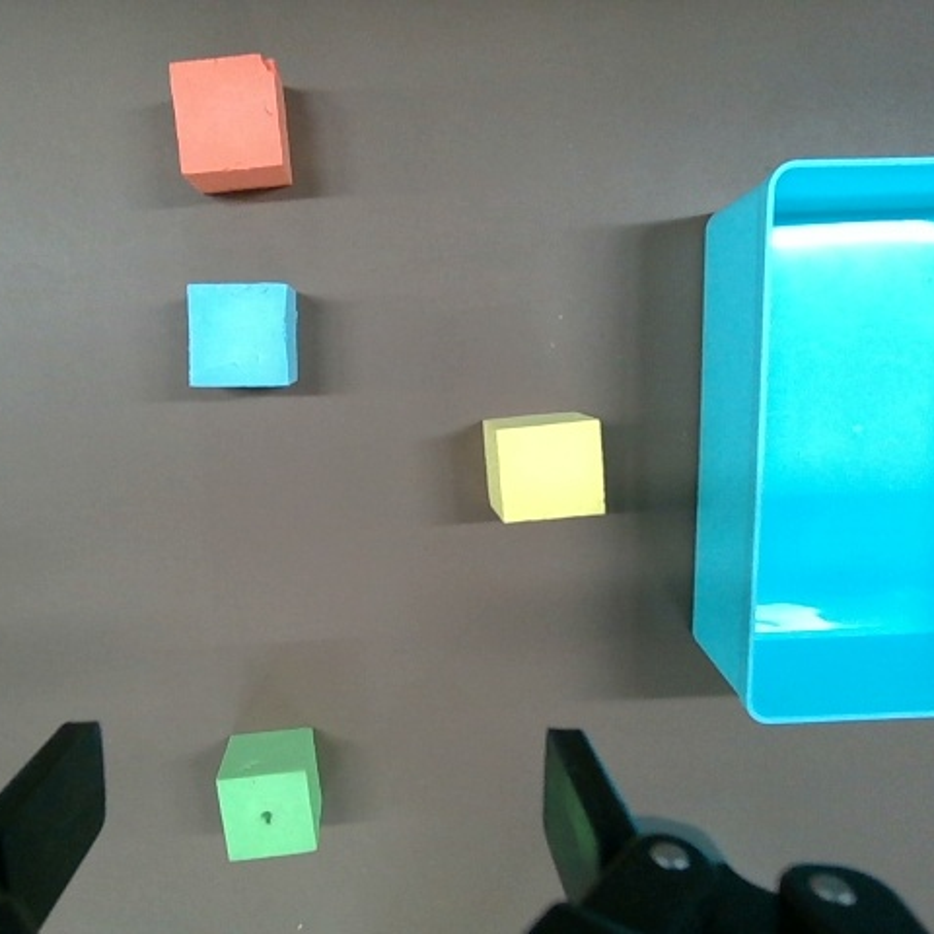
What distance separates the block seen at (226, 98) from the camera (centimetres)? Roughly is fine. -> 43
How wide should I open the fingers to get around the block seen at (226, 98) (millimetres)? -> 62
